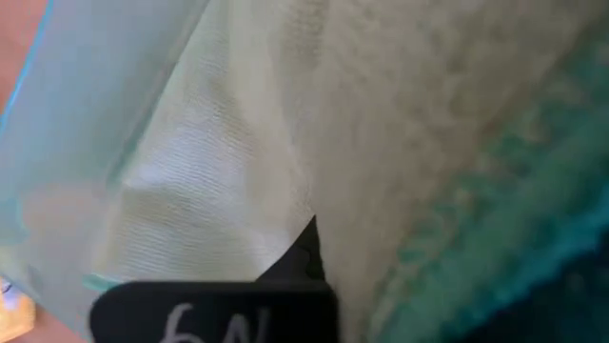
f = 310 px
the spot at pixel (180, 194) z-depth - 17.9 centimetres
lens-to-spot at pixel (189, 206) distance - 18.0 centimetres
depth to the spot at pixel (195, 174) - 17.5 centimetres
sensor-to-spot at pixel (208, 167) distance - 17.5 centimetres
